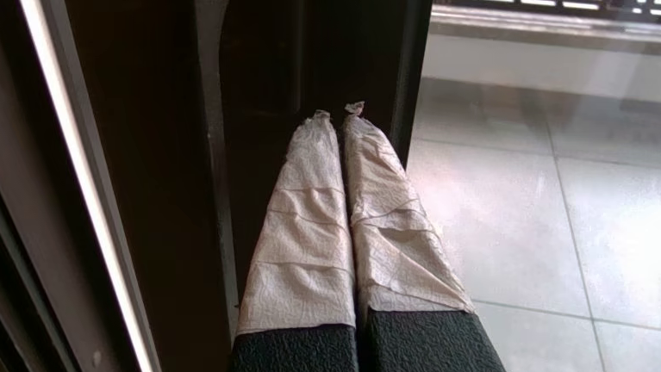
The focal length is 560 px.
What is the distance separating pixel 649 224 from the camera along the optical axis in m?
1.610

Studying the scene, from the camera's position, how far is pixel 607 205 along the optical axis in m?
1.655

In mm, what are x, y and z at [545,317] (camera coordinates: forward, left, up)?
(1388, -508, -313)

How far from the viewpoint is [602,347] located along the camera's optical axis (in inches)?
52.32

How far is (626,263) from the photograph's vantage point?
151.2 centimetres

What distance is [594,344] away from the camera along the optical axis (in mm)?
1337

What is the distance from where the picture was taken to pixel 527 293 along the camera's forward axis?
1439mm

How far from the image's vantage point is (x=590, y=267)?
150.2 centimetres

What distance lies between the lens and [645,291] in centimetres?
144.4

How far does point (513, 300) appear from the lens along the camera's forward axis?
1.420 m
